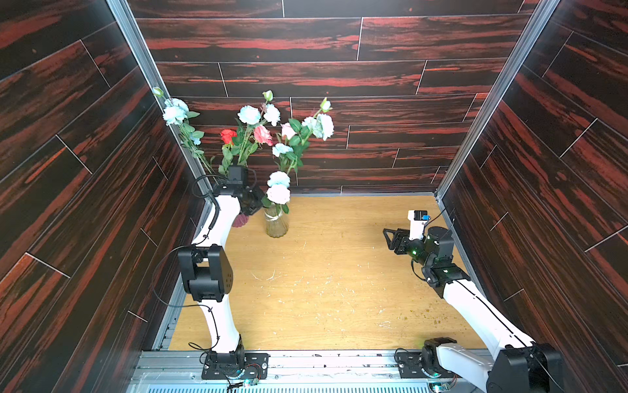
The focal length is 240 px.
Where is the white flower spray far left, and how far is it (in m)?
(175, 111), 0.807 m
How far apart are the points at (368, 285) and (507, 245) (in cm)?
49.1
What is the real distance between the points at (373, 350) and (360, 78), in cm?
91.5
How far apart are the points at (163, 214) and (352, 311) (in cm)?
77.3
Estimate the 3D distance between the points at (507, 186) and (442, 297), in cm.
51.2
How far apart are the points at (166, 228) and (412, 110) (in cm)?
103.5
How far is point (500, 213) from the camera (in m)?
0.849
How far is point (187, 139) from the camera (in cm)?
86.6
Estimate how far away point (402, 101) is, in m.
0.875
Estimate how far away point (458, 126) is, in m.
0.969
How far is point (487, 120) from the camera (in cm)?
92.1
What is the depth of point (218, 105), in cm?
89.3
